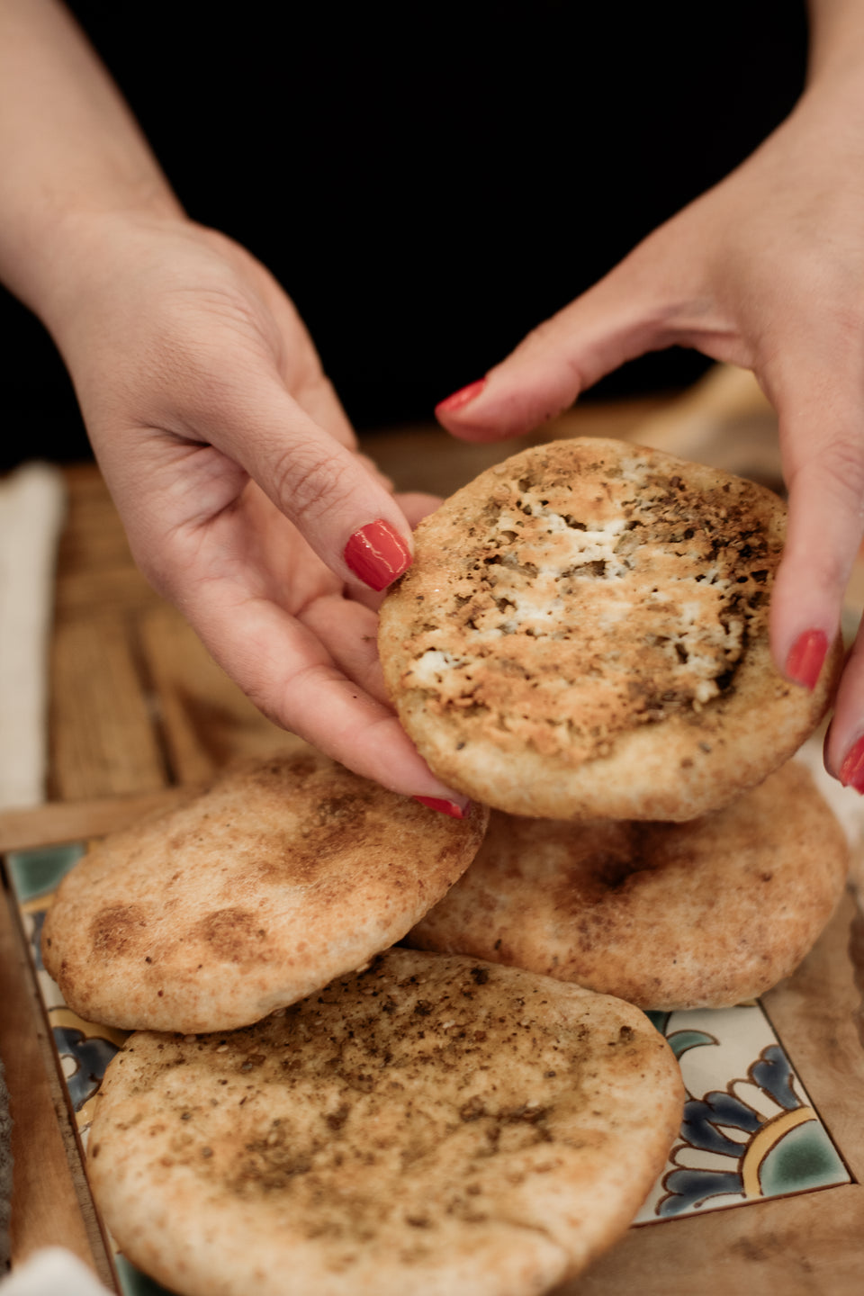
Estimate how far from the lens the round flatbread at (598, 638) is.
about 0.385 meters
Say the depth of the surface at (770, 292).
about 0.438 meters
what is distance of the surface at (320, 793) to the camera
about 0.431 meters
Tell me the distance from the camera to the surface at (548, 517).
about 0.418 meters
